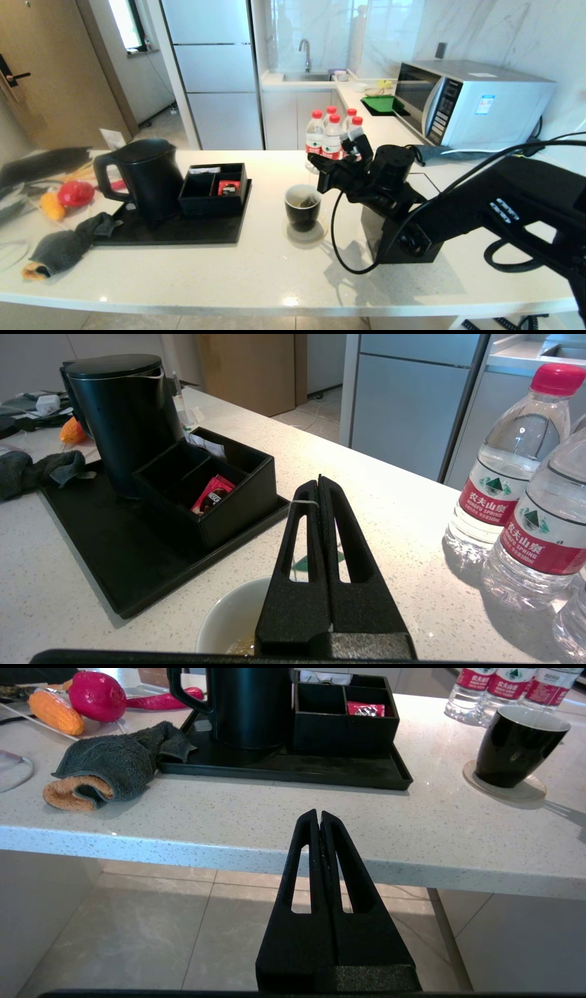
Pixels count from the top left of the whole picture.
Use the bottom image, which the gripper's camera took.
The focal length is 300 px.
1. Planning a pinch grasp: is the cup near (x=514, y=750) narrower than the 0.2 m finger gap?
yep
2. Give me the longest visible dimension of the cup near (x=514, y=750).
About 0.13 m.
